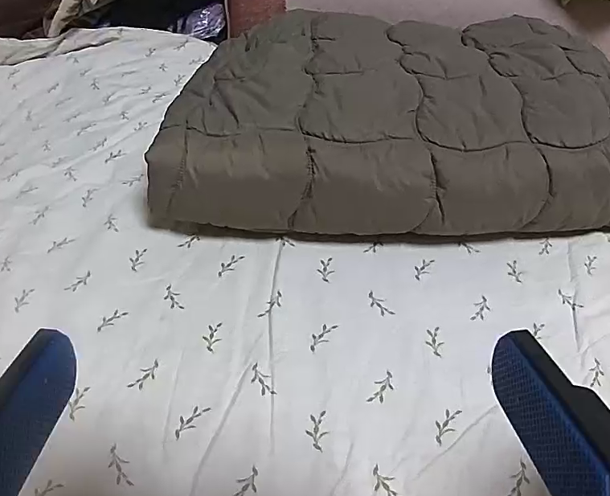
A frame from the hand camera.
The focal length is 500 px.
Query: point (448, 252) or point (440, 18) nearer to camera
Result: point (448, 252)
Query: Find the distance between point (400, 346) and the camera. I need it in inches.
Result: 13.2 inches
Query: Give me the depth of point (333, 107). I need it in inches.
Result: 15.4 inches
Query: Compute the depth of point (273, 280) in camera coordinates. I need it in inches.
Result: 15.2 inches
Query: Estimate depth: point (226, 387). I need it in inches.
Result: 12.2 inches
